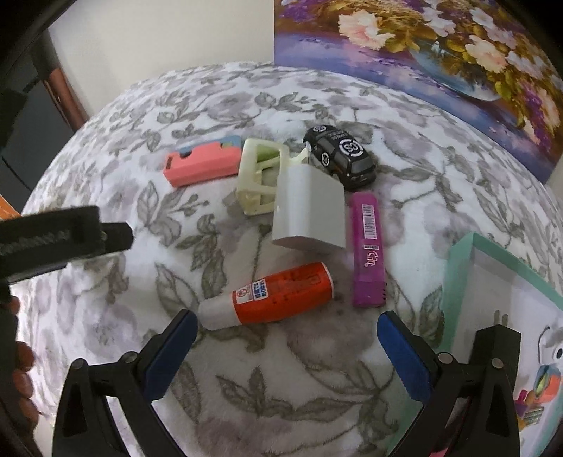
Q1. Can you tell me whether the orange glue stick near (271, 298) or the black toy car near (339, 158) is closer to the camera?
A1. The orange glue stick is nearer.

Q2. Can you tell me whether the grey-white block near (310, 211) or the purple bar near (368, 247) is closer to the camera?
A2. The grey-white block is nearer.

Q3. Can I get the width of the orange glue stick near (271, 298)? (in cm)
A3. It's about 2.3 cm across.

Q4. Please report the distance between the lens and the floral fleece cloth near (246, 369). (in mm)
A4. Approximately 109 mm.

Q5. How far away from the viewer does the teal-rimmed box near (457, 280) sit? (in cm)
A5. The camera is 10.2 cm from the teal-rimmed box near (457, 280).

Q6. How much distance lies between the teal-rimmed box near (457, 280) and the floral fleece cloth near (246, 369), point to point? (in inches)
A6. Approximately 5.5 in.

